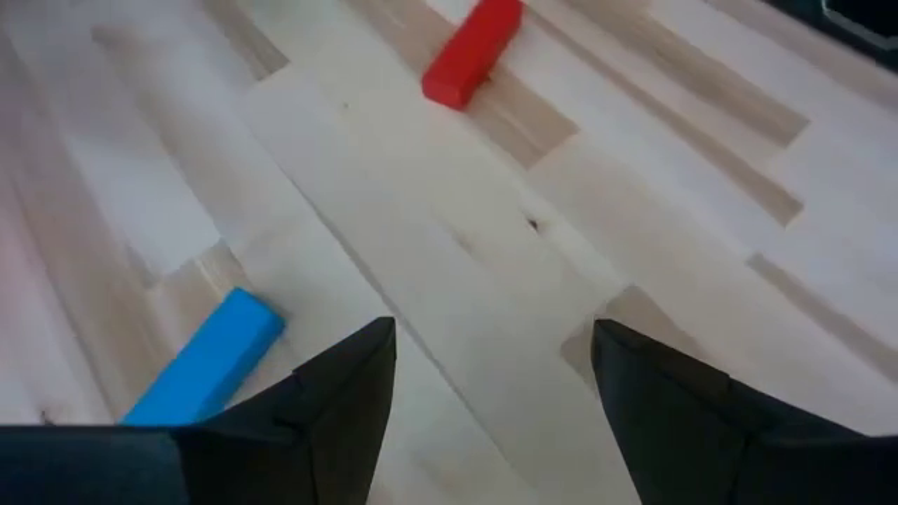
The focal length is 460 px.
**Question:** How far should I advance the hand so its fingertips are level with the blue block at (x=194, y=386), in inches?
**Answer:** Approximately 2.3 inches.

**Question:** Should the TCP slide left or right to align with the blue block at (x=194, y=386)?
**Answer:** I'm going with left.

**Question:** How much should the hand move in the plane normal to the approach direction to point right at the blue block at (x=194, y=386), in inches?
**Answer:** Move 4.6 inches left and 2.2 inches down.

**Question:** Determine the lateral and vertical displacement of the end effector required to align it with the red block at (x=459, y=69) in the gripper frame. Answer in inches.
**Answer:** It's 0.3 inches left and 2.6 inches up in the gripper's frame.

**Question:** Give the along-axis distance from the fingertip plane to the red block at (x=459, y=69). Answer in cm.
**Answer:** Estimated 16.3 centimetres.

